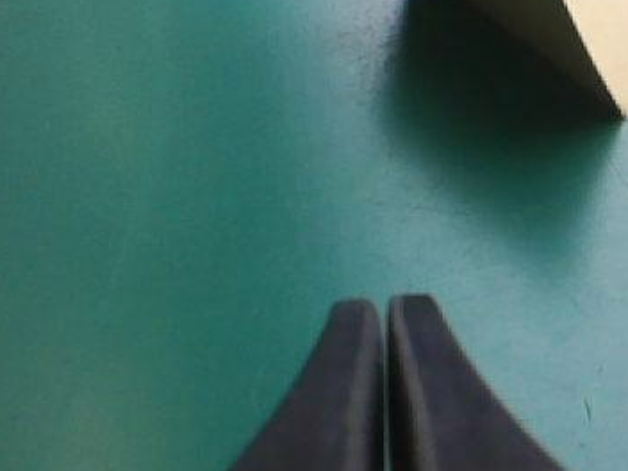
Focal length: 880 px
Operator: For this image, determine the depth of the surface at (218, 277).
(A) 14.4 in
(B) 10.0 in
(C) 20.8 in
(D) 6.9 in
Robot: A
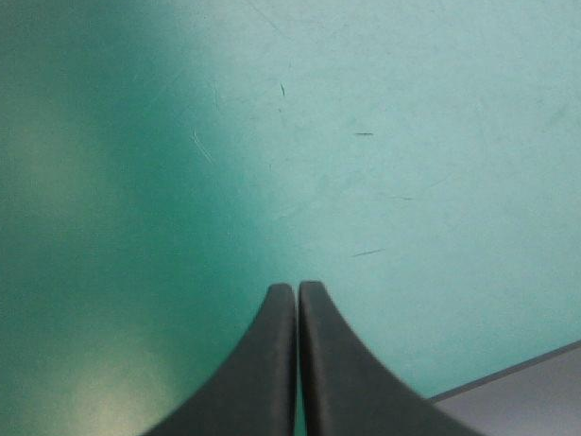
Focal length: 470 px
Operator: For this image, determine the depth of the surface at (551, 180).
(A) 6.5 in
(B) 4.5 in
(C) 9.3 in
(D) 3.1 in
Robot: C
